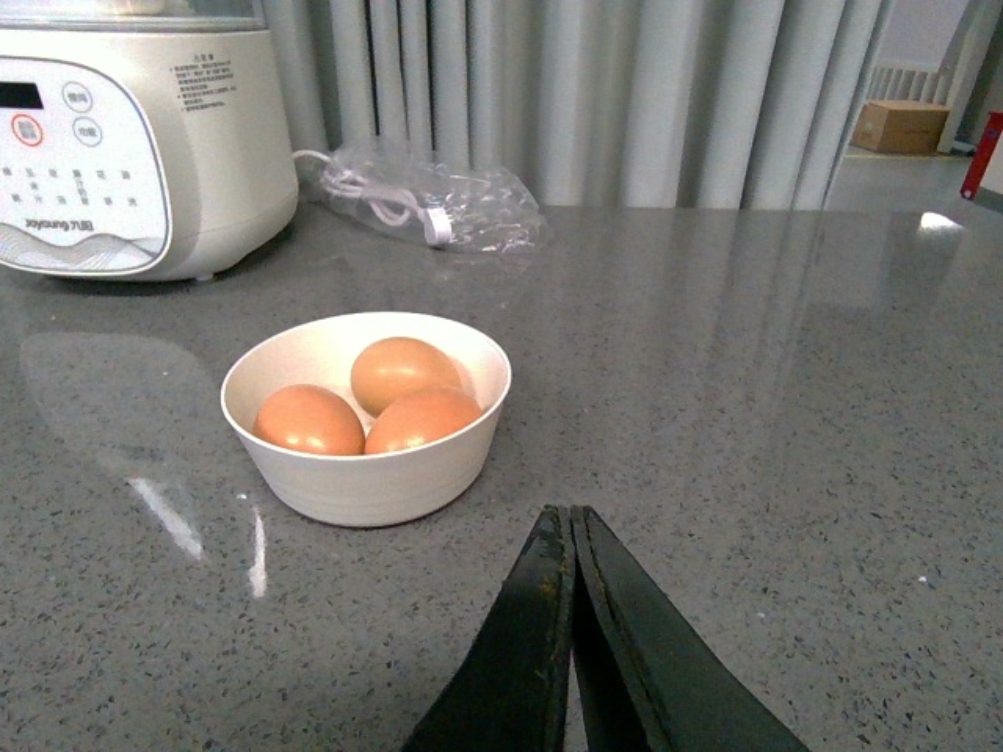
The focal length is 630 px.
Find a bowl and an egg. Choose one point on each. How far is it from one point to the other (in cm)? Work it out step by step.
Bowl: pixel (398, 486), depth ≈ 22.7 cm
Egg: pixel (304, 419), depth ≈ 24.1 cm
Gap in the image plane ≈ 4.5 cm
Depth gap = 24.1 - 22.7 = 1.4 cm
Straight-line distance = sqrt(gap in the image plane^2 + depth gap^2) = sqrt(4.5^2 + 1.4^2) = 4.7 cm
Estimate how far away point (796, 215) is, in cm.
64.9
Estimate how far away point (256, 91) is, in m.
0.449
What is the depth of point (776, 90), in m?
0.625
